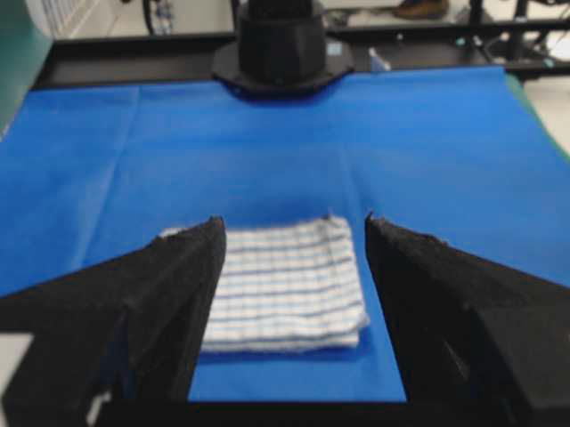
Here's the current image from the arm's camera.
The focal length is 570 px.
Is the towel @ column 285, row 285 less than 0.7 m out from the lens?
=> Yes.
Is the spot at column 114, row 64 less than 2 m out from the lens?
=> Yes.
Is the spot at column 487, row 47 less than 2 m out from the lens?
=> Yes.
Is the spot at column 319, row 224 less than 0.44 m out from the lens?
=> No.
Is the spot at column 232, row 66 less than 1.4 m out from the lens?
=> Yes.
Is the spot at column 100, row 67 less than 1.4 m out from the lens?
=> Yes.
